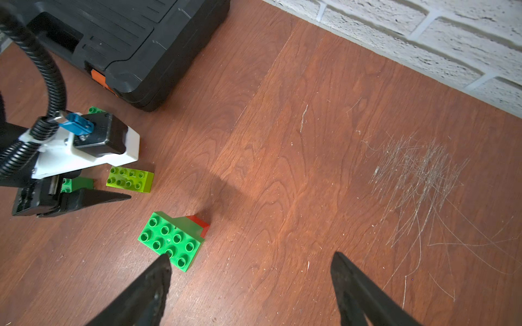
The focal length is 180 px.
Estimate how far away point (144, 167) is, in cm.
31.2
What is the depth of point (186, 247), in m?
0.20
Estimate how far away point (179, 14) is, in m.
0.29
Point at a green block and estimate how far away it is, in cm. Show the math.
Location: (129, 179)
Opposite edges: (128, 189), (131, 169)
Span in the image = √((131 - 128)² + (189 - 169)²) = 20 px
Actual span ≈ 3.0 cm
Depth = focal length × actual span / span in the image = 180 × 3.0 / 20 = 27.0 cm
